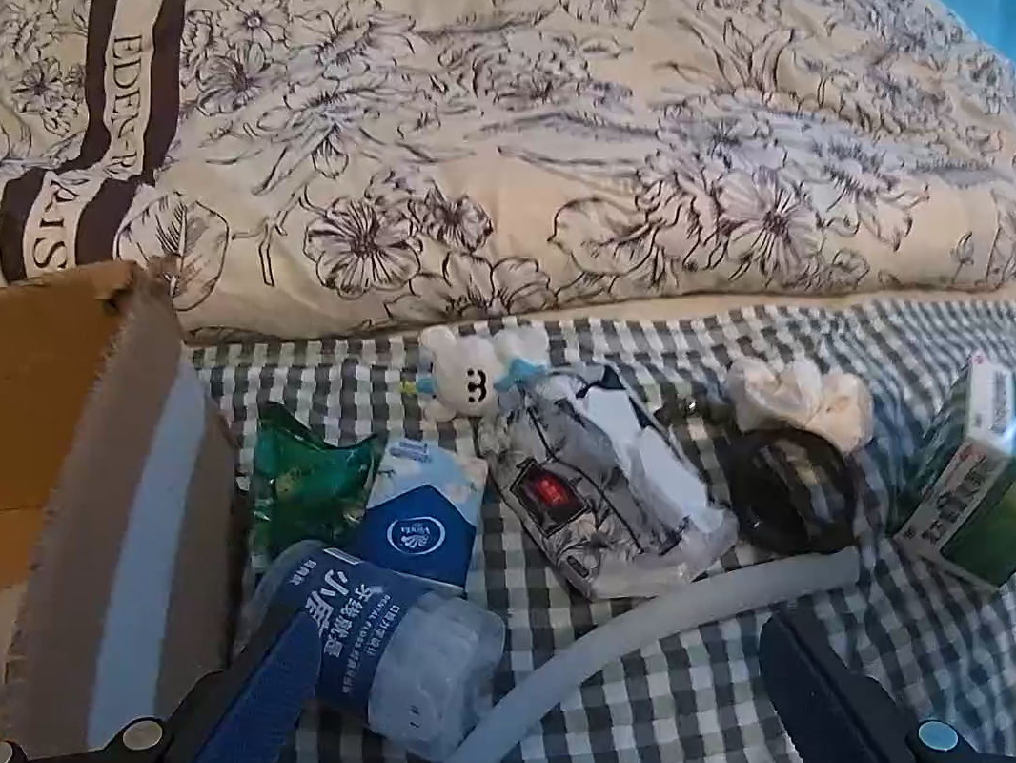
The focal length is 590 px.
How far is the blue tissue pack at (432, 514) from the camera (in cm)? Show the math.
Physical size ~ 5.0 cm
Edges: (370, 493), (476, 529)
Size in pixels = sqrt((476 - 370)**2 + (529 - 493)**2) = 112 px
Distance = focal length * physical size / size in pixels = 590 * 5.0 / 112 = 26.3 cm
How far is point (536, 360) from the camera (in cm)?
29.7
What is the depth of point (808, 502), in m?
0.243
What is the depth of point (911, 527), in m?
0.255
